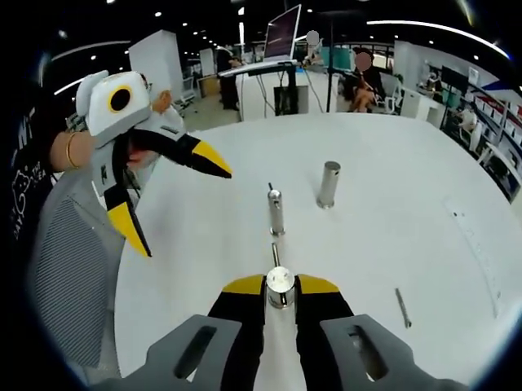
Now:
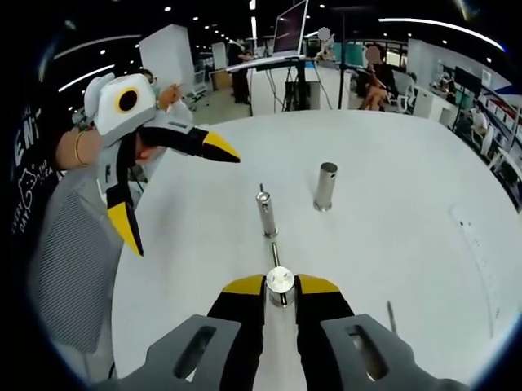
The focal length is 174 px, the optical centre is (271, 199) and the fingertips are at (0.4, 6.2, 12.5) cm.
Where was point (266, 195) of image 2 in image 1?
[277, 192]
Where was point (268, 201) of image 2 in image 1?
[279, 198]
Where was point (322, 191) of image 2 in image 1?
[325, 189]
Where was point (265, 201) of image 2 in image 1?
[276, 198]
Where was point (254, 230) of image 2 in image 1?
[255, 232]
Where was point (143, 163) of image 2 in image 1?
[135, 168]
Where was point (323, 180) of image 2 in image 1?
[328, 177]
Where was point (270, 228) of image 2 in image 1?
[278, 226]
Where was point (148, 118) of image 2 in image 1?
[141, 119]
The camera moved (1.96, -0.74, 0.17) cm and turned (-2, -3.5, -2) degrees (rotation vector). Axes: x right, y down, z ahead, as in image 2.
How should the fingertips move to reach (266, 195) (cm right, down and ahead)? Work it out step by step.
Same point in image 1: (277, 192)
Lens distortion: small
With the camera's turn undone = (277, 192) rotated by (2, 3.5, 2) degrees = (288, 186)
Disparity in x = 288 − 266 = 22 px
Pixels from centre = 288 − 271 = 17 px
Depth = (focal length × move right − pixels from centre × move ahead) ÷ disparity = (174 × 1.96 − 17 × 0.17) ÷ 22 = (341.04 − 2.89) ÷ 22 = 338.15 ÷ 22 = 15.4 cm
Right of the camera = (x − centre x) × depth ÷ focal length = (266 − 271) × 15.4 ÷ 174 = -0.4 cm
Down from the camera = (y − centre y) × depth ÷ focal length = (195 − 199) × 15.4 ÷ 174 = -0.4 cm
Offset = (right, down, depth) − fingertips = (-0.4, -0.4, 15.4) − (0.4, 6.2, 12.5) = (-0.8, -6.6, 2.9) cm
Is that point where the fingertips would close? no
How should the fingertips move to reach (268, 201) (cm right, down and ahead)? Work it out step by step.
Same point in image 1: (279, 198)
Lens distortion: small
With the camera's turn undone = (279, 198) rotated by (2, 3.5, 2) degrees = (290, 192)
Disparity in x = 290 − 268 = 22 px
Pixels from centre = 290 − 271 = 19 px
Depth = (focal length × move right − pixels from centre × move ahead) ÷ disparity = (174 × 1.96 − 19 × 0.17) ÷ 22 = (341.04 − 3.23) ÷ 22 = 337.81 ÷ 22 = 15.4 cm
Right of the camera = (x − centre x) × depth ÷ focal length = (268 − 271) × 15.4 ÷ 174 = -0.3 cm
Down from the camera = (y − centre y) × depth ÷ focal length = (201 − 199) × 15.4 ÷ 174 = 0.2 cm
Offset = (right, down, depth) − fingertips = (-0.3, 0.2, 15.4) − (0.4, 6.2, 12.5) = (-0.7, -6.0, 2.9) cm
Is that point where the fingertips would close? no
